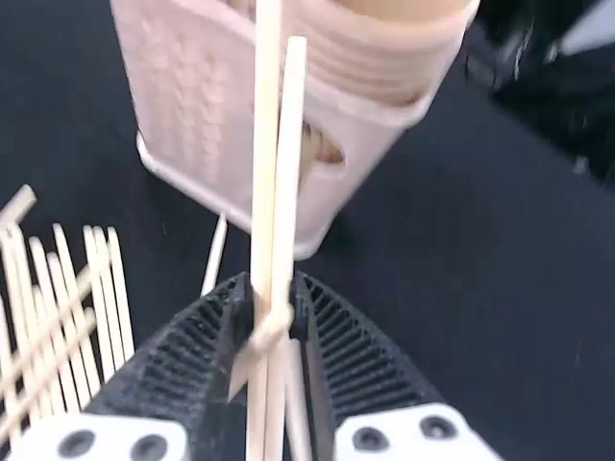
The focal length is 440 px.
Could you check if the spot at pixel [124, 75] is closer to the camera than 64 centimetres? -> yes
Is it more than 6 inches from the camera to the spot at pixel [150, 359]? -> no
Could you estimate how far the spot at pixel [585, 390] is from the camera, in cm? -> approximately 31.1 centimetres
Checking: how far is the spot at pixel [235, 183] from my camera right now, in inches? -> approximately 10.8 inches
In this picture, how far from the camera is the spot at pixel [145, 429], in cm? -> approximately 7.2 centimetres
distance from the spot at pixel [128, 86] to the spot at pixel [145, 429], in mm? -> approximately 311 millimetres
